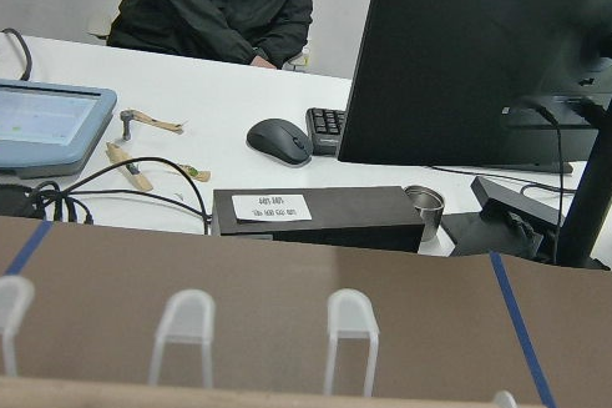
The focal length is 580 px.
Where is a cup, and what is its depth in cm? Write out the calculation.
Pixel: (429, 204)
Endpoints: (421, 186), (436, 231)
Size in the image = √((436 − 421)² + (231 − 186)²) = 47 px
Physical size ≈ 6.2 cm
Distance from the camera = focal length × physical size ÷ size in the image = 580 × 6.2 ÷ 47 = 76.5 cm
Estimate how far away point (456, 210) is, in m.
0.815
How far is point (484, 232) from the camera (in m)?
0.702
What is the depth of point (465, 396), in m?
0.405
